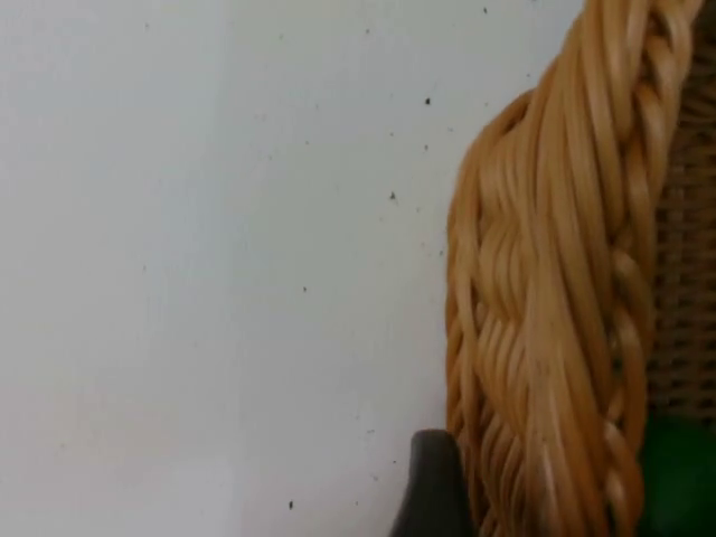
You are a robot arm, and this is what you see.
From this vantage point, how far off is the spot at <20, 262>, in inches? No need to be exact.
Around 5 inches
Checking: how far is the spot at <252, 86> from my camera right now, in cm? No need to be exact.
Around 14 centimeters
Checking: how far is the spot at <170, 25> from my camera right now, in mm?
Around 134 millimeters
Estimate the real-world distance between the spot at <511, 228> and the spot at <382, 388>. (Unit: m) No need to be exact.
Around 0.06 meters
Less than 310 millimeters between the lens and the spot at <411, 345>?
Yep
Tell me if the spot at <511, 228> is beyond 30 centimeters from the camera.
Nope
